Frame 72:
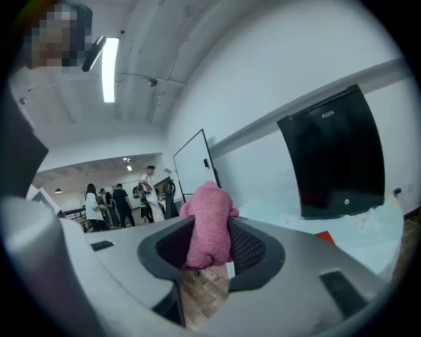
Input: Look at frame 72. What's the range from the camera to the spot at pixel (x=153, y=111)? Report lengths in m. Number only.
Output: 2.22
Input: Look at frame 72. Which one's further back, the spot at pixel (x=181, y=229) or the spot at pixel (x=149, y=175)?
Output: spot at pixel (x=149, y=175)
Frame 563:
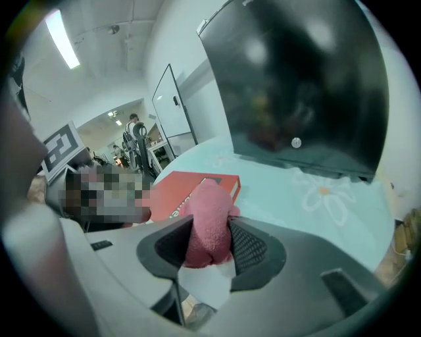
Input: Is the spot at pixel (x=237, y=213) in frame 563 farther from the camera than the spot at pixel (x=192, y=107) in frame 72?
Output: No.
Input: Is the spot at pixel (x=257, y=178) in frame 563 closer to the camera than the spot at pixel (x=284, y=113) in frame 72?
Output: Yes.
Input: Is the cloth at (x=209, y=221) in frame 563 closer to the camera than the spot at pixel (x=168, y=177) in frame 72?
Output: Yes.
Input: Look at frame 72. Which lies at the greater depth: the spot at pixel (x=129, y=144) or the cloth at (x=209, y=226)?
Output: spot at pixel (x=129, y=144)
